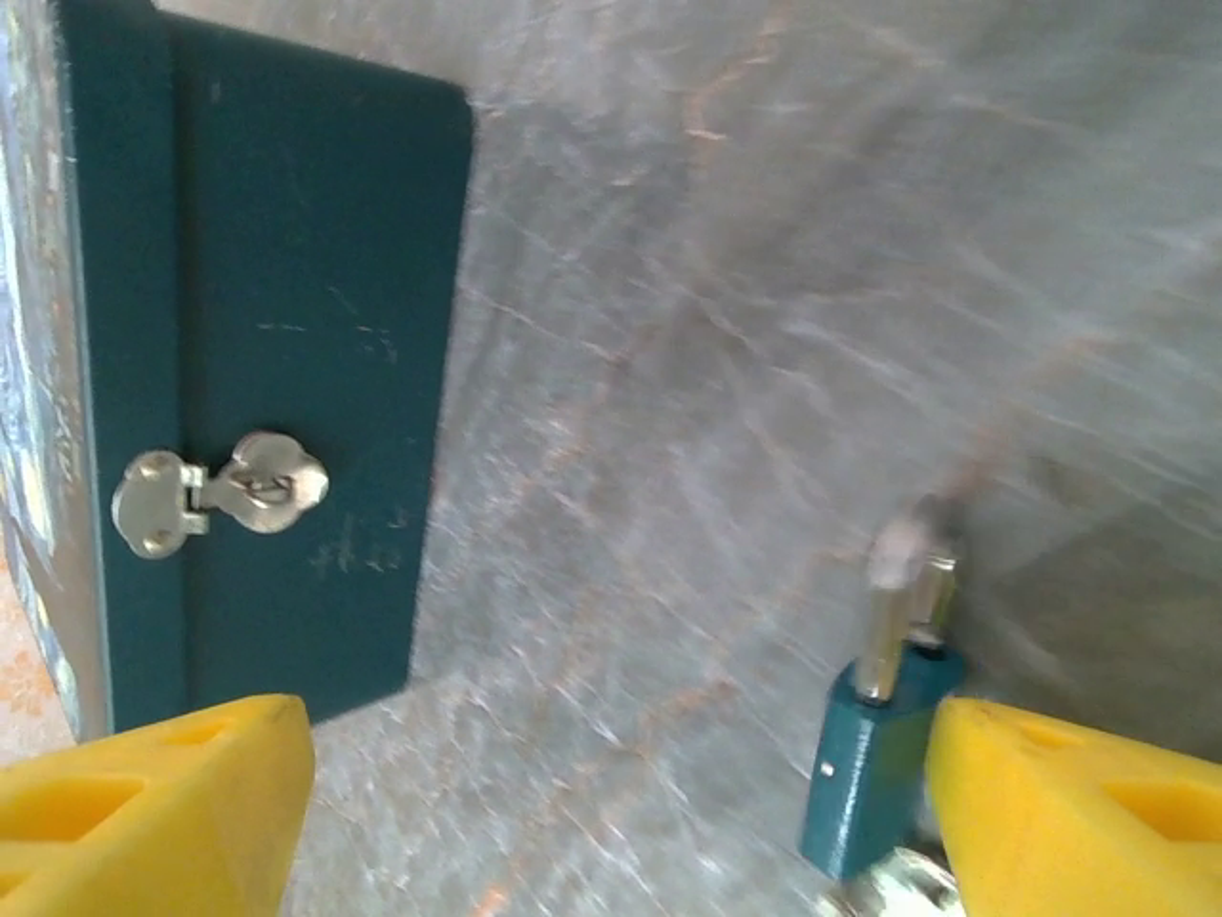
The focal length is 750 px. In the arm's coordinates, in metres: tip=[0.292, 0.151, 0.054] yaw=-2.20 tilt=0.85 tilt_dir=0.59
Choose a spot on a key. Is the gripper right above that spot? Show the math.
Key: pixel (883, 774)
Going straight down, the gripper lands at: (800, 638)
Gap right in the image ~ 0.022 m
Gap up in the image ~ -0.008 m
Image right, in the arm's axes = (cos(yaw), sin(yaw)) = (cos(-2.20), sin(-2.20)) = (-0.589, -0.808)
Image up, in the arm's axes = (-sin(yaw), cos(yaw)) = (0.808, -0.589)
Move = gap right * image right + gap up * image up = 0.022 * (-0.589, -0.808) + (-0.008) * (0.808, -0.589) = (-0.019, -0.013) m
New position = tip + move = (0.292, 0.151) + (-0.019, -0.013) = (0.273, 0.138) m
Length of the move = sqrt((-0.019)**2 + (-0.013)**2) = 0.023 m
Lined up (within 0.02 m)? 0.023 >= 0.02, so no
